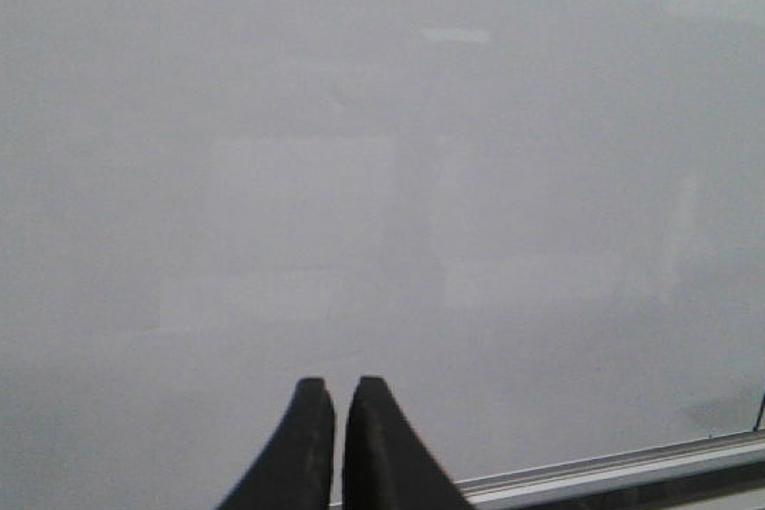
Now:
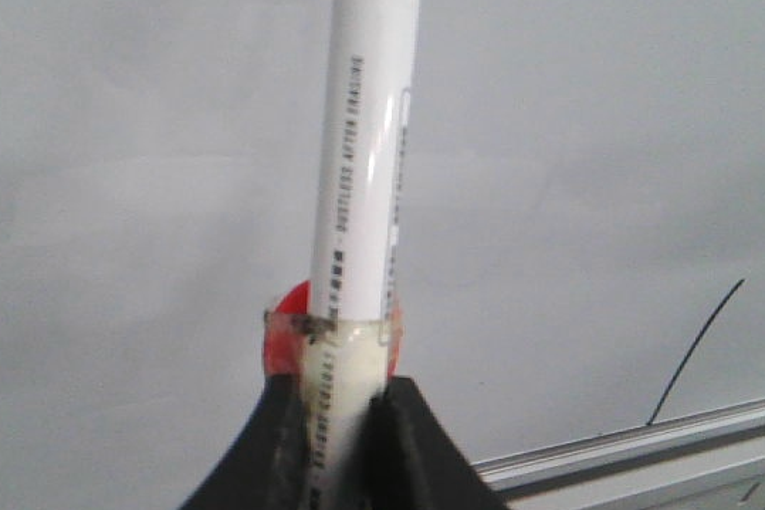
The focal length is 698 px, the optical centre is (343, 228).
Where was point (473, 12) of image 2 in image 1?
[566, 47]
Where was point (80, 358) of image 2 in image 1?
[292, 317]
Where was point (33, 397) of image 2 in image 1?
[257, 348]
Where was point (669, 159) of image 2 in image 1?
[729, 163]
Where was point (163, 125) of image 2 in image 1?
[361, 131]
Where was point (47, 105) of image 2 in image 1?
[292, 117]
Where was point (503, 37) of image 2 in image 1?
[588, 65]
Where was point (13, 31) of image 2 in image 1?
[279, 67]
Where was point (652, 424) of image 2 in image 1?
[758, 429]
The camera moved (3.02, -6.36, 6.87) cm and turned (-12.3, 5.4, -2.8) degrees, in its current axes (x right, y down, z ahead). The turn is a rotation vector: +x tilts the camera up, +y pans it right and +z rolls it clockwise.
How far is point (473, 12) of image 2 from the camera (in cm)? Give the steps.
Same point in image 1: (566, 47)
Lens distortion: small
Corrected for the turn = (566, 47) rotated by (12.3, -5.4, 2.8) degrees = (523, -107)
Disparity in y = -107 − 12 = -119 px
Pixels from centre = -107 − 228 = -335 px
Depth = (focal length × move down − pixels from centre × move ahead) / disparity = (698 × (-6.36) − (-335) × 6.87) / (-119) = (-4439.28 − (-2301.45)) / (-119) = -2137.83 / (-119) = 18.0 cm
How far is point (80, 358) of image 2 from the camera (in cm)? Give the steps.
Same point in image 1: (292, 317)
Lens distortion: small
Corrected for the turn = (292, 317) rotated by (12.3, -5.4, 2.8) degrees = (225, 162)
Disparity in y = 162 − 358 = -196 px
Pixels from centre = 162 − 228 = -66 px
Depth = (focal length × move down − pixels from centre × move ahead) / disparity = (698 × (-6.36) − (-66) × 6.87) / (-196) = (-4439.28 − (-453.42)) / (-196) = -3985.86 / (-196) = 20.3 cm
